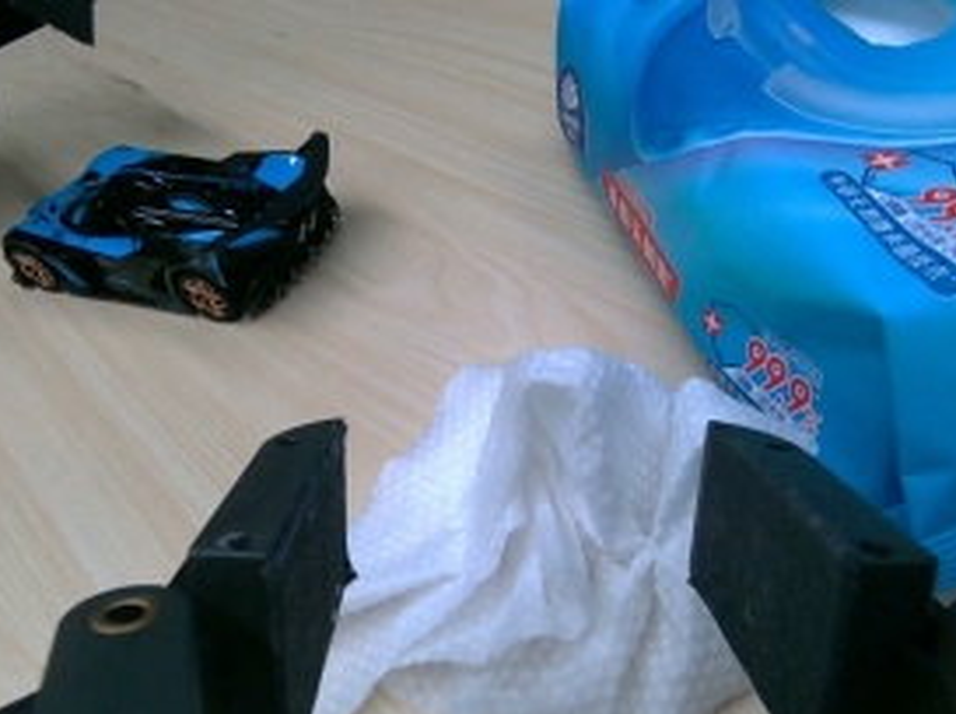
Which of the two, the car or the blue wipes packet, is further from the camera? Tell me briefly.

The car is more distant.

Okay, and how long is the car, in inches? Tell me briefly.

Maybe 5.1 inches.

